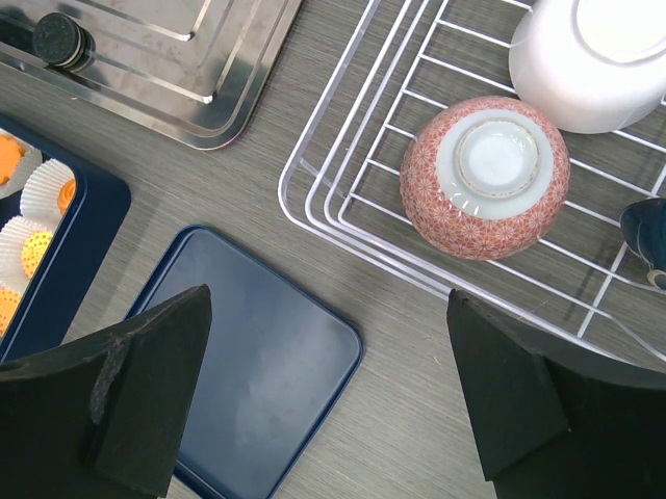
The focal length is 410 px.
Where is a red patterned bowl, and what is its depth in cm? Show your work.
Position in the image: (484, 172)
Edge pixels: (401, 178), (568, 178)
Span in pixels = 568 − 401 = 167 px
Real span ≈ 10.5 cm
Distance from the camera = focal length × real span ÷ span in pixels = 410 × 10.5 ÷ 167 = 25.8 cm
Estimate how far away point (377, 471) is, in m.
0.316
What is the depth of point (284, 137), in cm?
34.2
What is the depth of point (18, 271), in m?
0.355
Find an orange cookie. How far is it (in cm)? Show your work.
Position in the image: (35, 246)
Edge pixels: (24, 269), (43, 231)
Span in pixels = √((43 − 24)² + (269 − 231)²) = 42 px
Real span ≈ 3.8 cm
Distance from the camera = focal length × real span ÷ span in pixels = 410 × 3.8 ÷ 42 = 37.1 cm
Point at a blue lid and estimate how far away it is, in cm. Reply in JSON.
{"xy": [281, 359], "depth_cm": 33.2}
